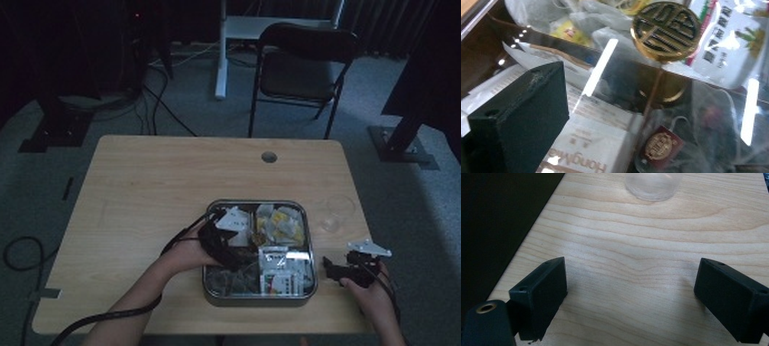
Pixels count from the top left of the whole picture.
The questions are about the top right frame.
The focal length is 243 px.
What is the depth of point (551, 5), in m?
0.186
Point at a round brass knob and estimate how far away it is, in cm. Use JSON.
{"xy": [667, 31], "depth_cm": 11.1}
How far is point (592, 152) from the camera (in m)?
0.140
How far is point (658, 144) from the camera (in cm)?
13.3
